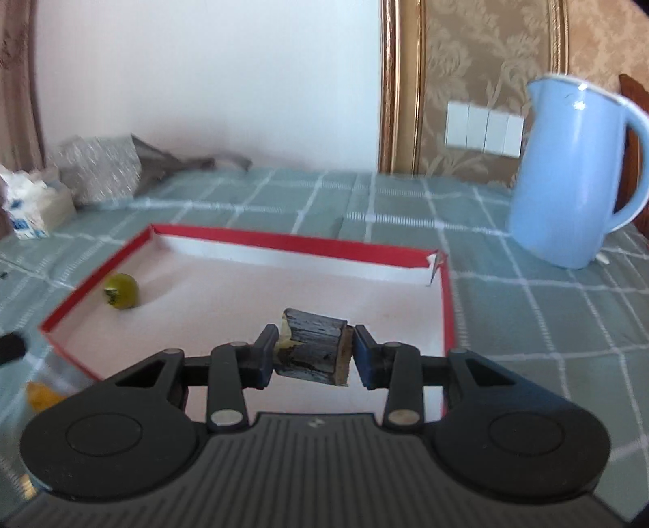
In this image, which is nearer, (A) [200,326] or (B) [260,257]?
(A) [200,326]

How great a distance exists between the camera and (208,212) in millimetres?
412

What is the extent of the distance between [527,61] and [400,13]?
0.274 metres

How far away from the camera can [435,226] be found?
1.198 ft

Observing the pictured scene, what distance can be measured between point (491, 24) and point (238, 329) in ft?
2.167

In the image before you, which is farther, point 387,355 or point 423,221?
point 423,221

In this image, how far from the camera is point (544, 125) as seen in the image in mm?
263

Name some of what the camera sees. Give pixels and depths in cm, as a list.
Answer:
- green fruit (121,291): 22.6 cm
- red box (260,243): 29.1 cm
- dark chunk (314,349): 11.6 cm

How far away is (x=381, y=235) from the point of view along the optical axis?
0.348 meters

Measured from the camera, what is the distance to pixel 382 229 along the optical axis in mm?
358

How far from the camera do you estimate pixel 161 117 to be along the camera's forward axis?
68.8cm

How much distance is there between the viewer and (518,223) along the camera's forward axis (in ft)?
1.091

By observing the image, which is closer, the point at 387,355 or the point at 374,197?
the point at 387,355

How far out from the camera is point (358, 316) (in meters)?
0.238

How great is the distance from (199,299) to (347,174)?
1.202 feet

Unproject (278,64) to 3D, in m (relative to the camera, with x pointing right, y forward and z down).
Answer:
(-0.083, 0.581, -0.433)

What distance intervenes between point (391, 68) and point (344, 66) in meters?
0.143

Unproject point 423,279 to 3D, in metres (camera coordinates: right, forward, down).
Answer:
(0.098, 0.260, 0.020)
